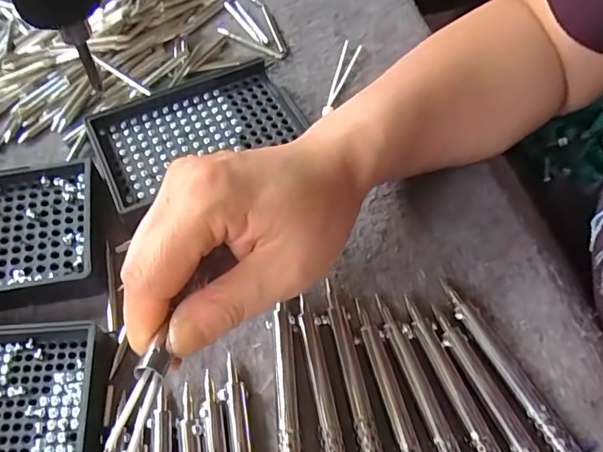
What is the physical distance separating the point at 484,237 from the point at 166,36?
11.33 inches

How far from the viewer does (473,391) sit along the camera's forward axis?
0.257 m

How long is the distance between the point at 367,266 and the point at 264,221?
4.84 inches

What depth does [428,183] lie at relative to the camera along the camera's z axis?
13.16 inches

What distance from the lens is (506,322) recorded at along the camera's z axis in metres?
0.286

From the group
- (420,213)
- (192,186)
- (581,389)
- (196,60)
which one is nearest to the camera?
(192,186)

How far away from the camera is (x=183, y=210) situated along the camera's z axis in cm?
18.1

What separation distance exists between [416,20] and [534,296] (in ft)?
0.850

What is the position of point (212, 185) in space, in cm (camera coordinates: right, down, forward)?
(-3.5, -1.6, 18.4)

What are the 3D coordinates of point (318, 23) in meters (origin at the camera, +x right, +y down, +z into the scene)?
(0.012, -0.172, 0.424)

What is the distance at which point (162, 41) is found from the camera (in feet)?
1.277

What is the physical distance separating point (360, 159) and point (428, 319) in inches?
3.94

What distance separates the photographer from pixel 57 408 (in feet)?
0.741

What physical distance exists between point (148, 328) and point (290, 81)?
258mm

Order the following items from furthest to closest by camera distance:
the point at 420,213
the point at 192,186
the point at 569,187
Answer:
the point at 569,187, the point at 420,213, the point at 192,186

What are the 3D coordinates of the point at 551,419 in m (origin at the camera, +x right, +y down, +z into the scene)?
(0.118, 0.093, 0.246)

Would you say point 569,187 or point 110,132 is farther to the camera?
point 569,187

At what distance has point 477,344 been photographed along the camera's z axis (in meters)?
0.273

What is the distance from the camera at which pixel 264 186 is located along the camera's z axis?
0.193m

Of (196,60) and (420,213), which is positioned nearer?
(420,213)

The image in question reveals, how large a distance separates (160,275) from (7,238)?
163mm

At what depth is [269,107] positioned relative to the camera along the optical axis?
347 mm
